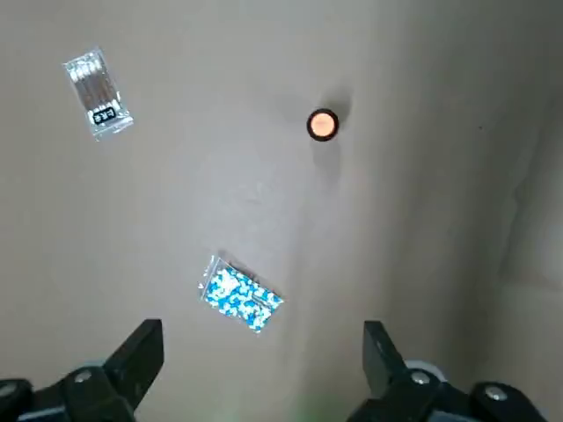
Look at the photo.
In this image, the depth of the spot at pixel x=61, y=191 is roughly 61.4 cm.
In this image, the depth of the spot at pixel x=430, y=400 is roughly 8.7 cm.
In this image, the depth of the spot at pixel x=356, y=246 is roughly 57.7 cm.
